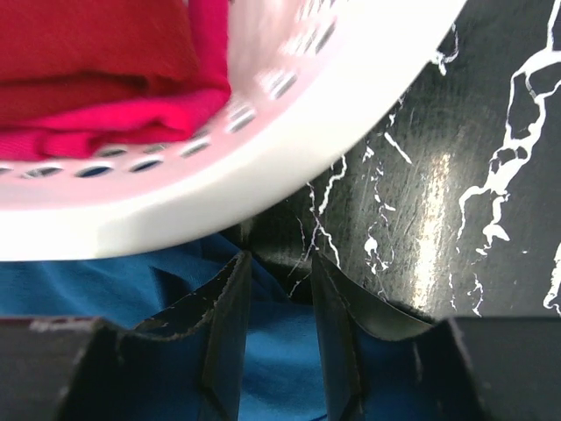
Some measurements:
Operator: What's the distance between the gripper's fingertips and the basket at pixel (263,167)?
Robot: About 9.6 centimetres straight-line.
